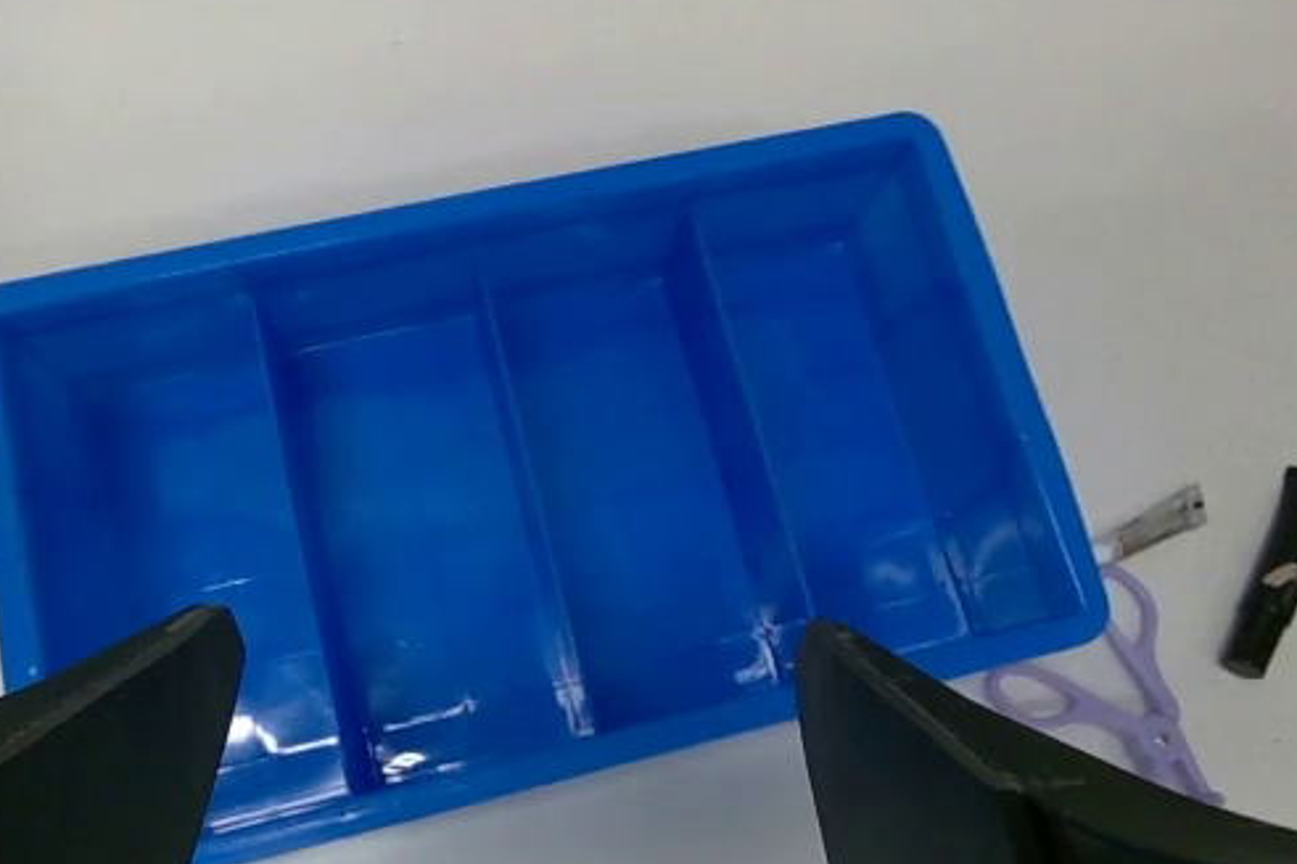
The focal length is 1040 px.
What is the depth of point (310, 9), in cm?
46.2
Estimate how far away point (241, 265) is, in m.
0.347
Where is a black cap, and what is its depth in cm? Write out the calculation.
Location: (1258, 627)
Endpoints: (1240, 676), (1270, 600)
Span in the image = √((1270 - 1240)² + (676 - 600)²) = 82 px
Physical span ≈ 3.5 cm
Depth = focal length × physical span / span in the image = 1040 × 3.5 / 82 = 44.4 cm
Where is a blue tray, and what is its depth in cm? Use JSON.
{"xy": [526, 463], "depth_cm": 38.7}
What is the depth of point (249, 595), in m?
0.403
